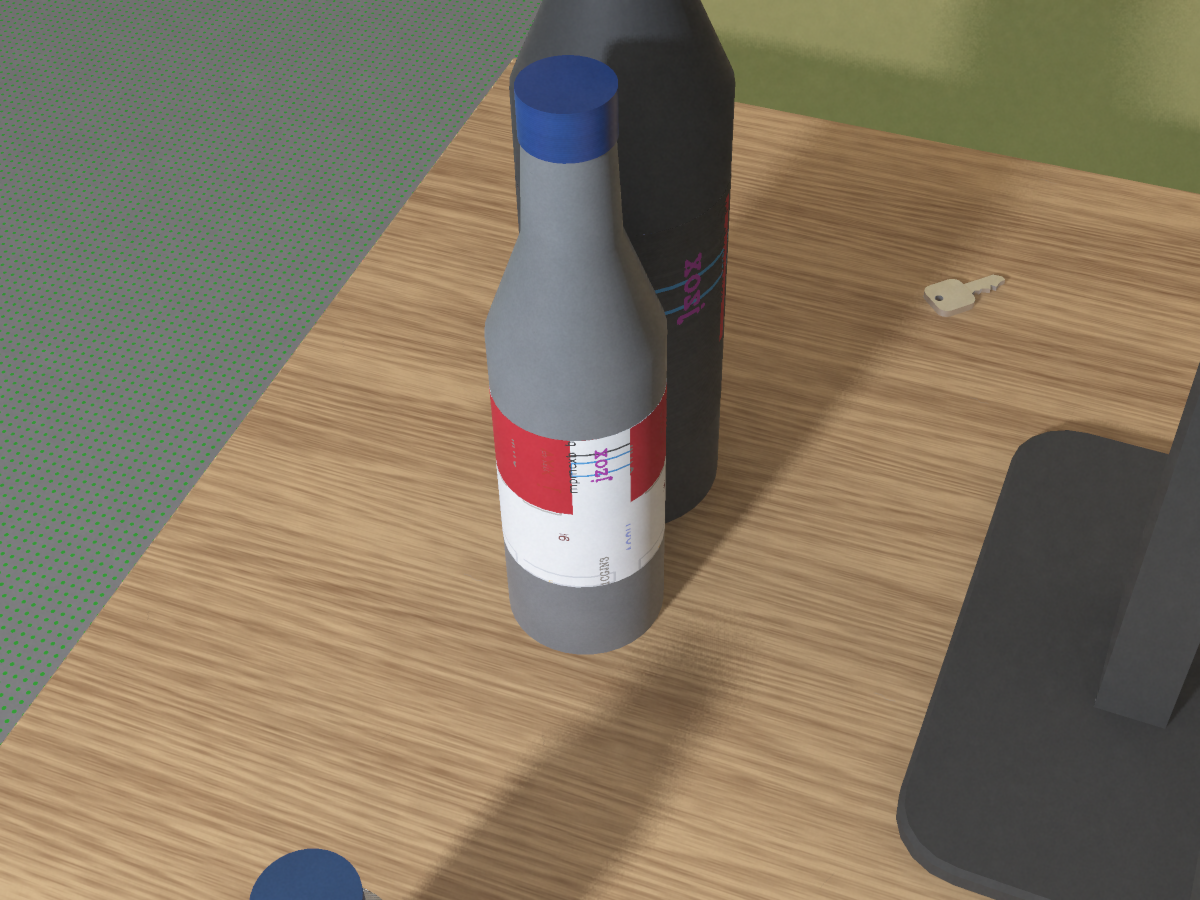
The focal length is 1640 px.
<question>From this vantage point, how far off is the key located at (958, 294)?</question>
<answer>About 74.9 centimetres.</answer>
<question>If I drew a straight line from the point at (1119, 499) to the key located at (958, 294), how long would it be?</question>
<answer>About 14.0 centimetres.</answer>
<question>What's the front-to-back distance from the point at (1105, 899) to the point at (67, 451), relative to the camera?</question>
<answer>About 117.9 centimetres.</answer>
